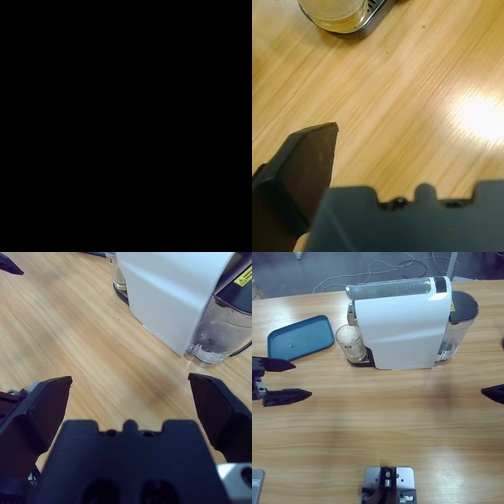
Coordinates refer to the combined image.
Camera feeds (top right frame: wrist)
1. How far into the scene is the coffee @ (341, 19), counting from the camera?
23.8 centimeters
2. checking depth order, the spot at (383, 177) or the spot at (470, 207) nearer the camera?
the spot at (470, 207)
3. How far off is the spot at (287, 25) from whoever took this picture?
28.9 centimeters
